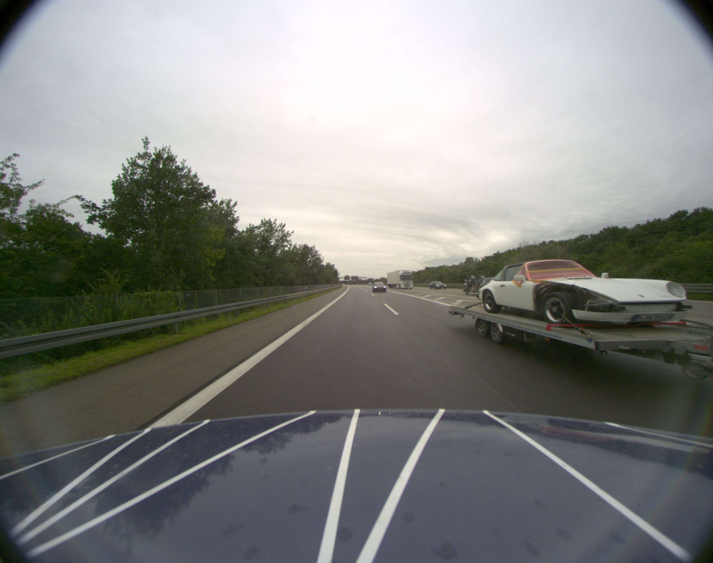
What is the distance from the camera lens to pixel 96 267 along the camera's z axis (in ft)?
34.0

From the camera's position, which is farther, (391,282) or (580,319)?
(391,282)

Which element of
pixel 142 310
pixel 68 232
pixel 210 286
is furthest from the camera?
pixel 210 286

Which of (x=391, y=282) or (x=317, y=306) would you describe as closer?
(x=317, y=306)

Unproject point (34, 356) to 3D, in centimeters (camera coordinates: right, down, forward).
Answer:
(-569, 127, 440)

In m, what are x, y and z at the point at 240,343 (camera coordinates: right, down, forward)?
(-3.52, 1.76, 7.48)

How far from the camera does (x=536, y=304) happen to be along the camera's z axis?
5.84m

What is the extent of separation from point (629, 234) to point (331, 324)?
870 centimetres

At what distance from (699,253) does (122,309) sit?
1234 cm

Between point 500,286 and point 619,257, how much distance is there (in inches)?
155

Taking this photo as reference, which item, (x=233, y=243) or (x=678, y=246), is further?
(x=233, y=243)

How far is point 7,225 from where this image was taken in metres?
8.80

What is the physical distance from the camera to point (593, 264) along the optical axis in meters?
3.43

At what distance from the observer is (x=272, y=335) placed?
8.49 metres

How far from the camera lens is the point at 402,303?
18.4 meters

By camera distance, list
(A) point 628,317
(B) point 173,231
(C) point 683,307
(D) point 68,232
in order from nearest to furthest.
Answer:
(C) point 683,307, (A) point 628,317, (D) point 68,232, (B) point 173,231

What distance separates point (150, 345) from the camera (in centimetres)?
711

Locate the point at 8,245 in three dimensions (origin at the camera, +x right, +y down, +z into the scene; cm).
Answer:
(-1225, -135, 878)

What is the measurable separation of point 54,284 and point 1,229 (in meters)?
2.94

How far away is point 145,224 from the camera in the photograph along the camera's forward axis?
12123 millimetres

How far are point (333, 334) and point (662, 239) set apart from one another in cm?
715

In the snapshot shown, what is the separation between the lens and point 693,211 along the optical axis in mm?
76291

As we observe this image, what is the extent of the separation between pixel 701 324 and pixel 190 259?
1469 centimetres
